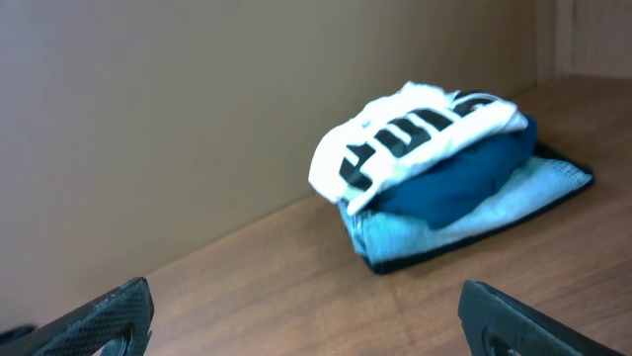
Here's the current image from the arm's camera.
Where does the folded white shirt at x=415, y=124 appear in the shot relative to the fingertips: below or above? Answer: above
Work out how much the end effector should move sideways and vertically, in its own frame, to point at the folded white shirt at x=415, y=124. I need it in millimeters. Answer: right 115 millimeters and down 26 millimeters
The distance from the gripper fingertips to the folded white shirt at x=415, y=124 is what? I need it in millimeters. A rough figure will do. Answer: 310 millimeters
